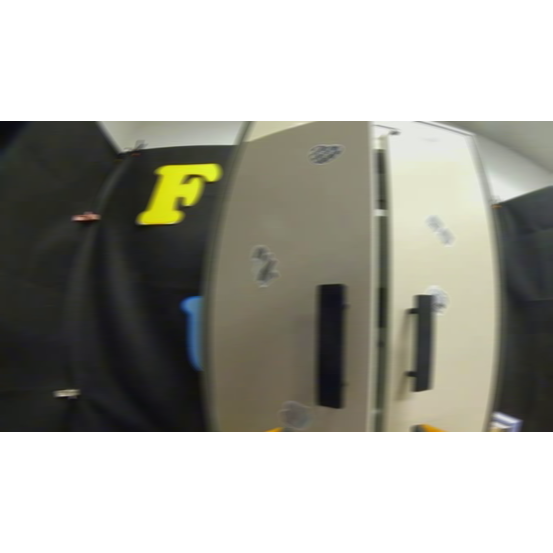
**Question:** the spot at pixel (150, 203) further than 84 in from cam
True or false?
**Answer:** false

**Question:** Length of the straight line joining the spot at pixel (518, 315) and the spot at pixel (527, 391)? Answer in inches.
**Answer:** 15.9 in

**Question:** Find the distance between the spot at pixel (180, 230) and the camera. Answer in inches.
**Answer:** 41.2 in

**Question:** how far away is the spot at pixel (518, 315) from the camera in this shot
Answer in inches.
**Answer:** 30.8 in

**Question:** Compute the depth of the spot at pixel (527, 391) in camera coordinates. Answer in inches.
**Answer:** 24.6 in

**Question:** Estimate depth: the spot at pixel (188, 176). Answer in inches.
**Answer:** 43.6 in

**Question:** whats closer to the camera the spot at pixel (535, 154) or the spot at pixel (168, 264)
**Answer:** the spot at pixel (168, 264)

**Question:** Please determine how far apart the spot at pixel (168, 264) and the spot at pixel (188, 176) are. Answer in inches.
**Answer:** 18.2 in

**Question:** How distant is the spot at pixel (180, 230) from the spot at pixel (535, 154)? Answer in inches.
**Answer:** 125.7 in

